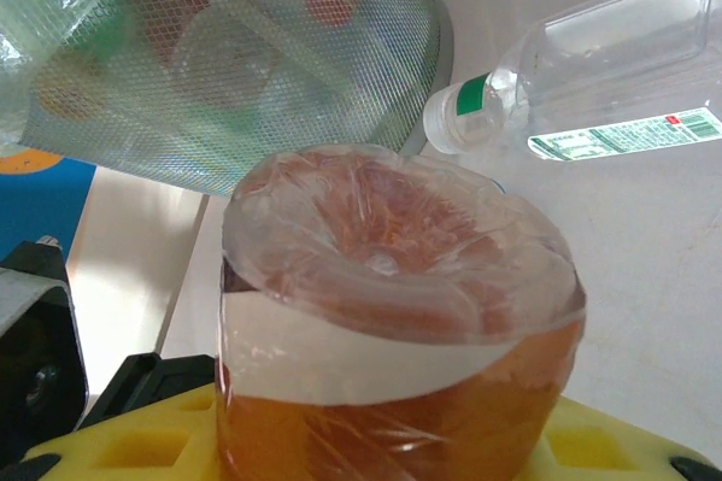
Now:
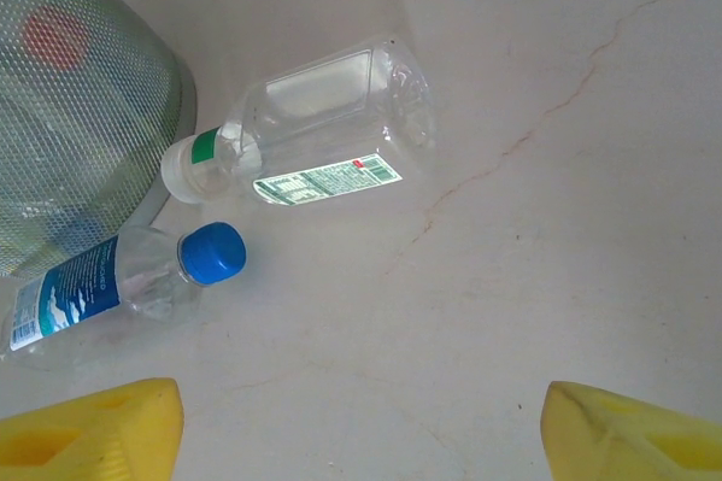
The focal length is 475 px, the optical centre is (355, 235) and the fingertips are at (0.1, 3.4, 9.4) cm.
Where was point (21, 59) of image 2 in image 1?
[307, 25]
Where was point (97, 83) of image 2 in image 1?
[366, 38]
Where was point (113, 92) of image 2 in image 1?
[380, 44]
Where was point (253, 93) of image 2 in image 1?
[532, 35]
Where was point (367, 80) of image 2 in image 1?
[703, 10]
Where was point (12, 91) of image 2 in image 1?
[302, 57]
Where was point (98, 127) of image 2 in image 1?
[366, 81]
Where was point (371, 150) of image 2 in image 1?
[697, 104]
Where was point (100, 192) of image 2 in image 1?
[366, 142]
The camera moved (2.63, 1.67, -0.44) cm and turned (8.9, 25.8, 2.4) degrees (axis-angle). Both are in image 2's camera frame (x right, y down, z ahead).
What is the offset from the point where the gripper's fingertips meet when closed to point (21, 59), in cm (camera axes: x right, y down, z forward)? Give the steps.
Same point in image 1: (307, 25)
Lens distortion: too large to triangulate
Depth by eye ≈ 22.6 cm
Right of the camera ≈ -16.1 cm
Down from the camera ≈ -8.5 cm
Offset = (right, down, depth) − fingertips = (-16.1, -8.5, 22.6) − (0.1, 3.4, 9.4) = (-16.2, -11.9, 13.2) cm
Between the fingers? no
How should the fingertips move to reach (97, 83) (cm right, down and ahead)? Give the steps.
Same point in image 1: (366, 38)
Lens distortion: small, but there's too little parallax to triangulate reliably
Depth by eye ≈ 26.4 cm
Right of the camera ≈ -14.5 cm
Down from the camera ≈ -8.5 cm
Offset = (right, down, depth) − fingertips = (-14.5, -8.5, 26.4) − (0.1, 3.4, 9.4) = (-14.6, -11.9, 17.0) cm
Between the fingers? no
